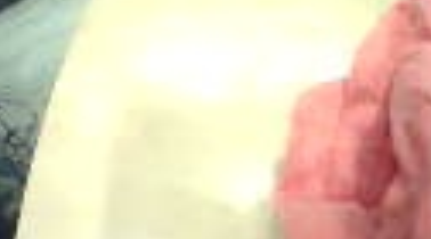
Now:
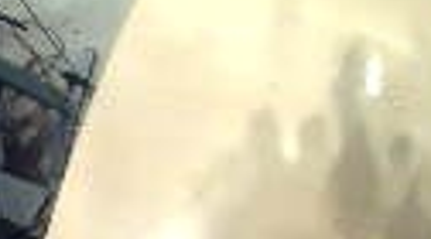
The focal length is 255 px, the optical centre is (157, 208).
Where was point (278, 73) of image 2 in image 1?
[110, 234]
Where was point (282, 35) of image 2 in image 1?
[113, 200]
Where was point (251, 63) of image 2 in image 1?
[94, 227]
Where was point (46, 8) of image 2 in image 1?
[19, 76]
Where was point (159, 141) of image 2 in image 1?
out of view
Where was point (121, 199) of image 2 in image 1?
out of view
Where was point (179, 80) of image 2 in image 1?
out of view
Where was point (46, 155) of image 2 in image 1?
hidden
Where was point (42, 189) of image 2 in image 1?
out of view
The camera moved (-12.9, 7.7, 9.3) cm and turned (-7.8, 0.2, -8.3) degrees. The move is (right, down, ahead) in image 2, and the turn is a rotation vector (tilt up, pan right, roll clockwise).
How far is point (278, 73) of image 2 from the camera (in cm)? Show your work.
Same point in image 1: (110, 234)
Lens distortion: too large to triangulate
Depth: about 15.0 cm
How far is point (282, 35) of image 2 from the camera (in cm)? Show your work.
Same point in image 1: (113, 200)
Lens distortion: too large to triangulate
Depth: about 14.9 cm
